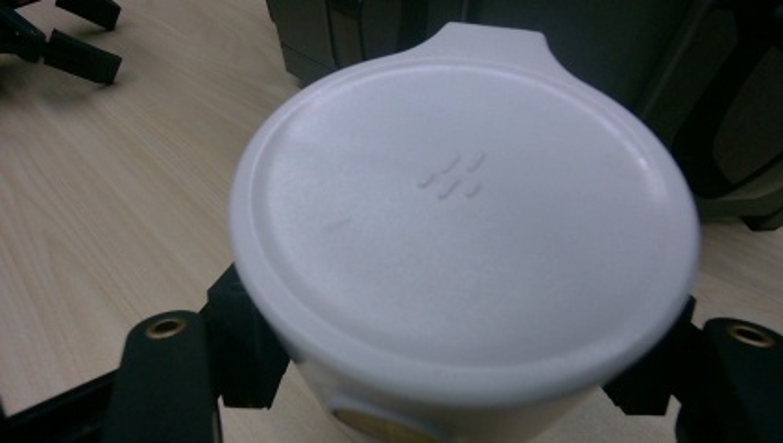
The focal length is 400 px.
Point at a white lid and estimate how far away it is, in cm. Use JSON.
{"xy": [466, 226], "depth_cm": 7.1}
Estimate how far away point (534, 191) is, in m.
0.075
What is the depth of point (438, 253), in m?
0.068
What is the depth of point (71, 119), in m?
0.263
